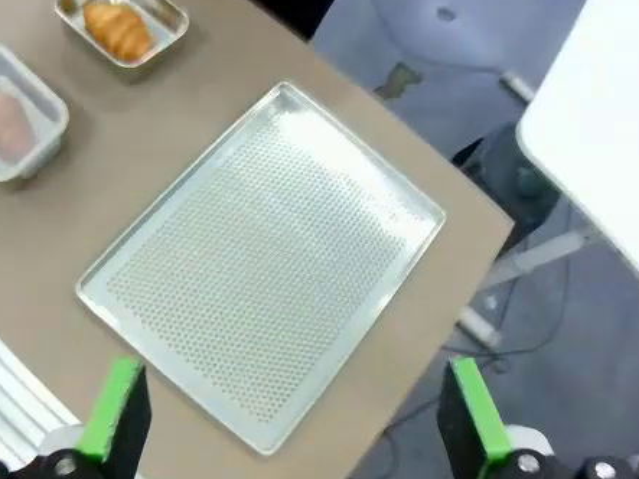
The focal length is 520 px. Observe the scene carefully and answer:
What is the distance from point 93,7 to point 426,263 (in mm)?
596

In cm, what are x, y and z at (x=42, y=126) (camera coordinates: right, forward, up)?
(-37.0, 62.1, 15.1)

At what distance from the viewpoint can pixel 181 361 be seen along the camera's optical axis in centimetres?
59.1

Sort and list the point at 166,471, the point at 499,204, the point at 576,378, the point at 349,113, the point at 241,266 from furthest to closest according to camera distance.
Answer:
the point at 576,378 > the point at 499,204 > the point at 349,113 > the point at 241,266 > the point at 166,471

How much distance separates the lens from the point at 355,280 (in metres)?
0.674

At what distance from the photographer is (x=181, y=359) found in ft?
1.939

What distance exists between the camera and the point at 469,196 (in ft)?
2.497

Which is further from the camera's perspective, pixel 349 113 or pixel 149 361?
pixel 349 113

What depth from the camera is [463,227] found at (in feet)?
2.438

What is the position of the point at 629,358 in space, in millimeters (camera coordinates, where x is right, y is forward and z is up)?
(1242, 1804, -480)

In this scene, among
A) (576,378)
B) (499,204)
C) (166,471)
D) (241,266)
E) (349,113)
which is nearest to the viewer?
(166,471)

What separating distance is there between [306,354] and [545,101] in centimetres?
62.6

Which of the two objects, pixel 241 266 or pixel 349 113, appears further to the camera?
pixel 349 113

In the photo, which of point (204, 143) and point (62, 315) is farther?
point (204, 143)

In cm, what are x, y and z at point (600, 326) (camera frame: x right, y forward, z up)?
(108.9, 180.8, -34.1)

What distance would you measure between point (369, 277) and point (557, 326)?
53.77 inches

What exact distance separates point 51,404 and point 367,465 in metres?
1.081

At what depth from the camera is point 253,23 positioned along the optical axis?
75.0cm

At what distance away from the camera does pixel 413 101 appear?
187.9 centimetres

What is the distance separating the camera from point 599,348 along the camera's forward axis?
177.7 cm

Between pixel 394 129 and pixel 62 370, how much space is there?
0.561m

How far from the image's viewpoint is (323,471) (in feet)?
1.967

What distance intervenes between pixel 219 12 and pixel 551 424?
165.8 cm
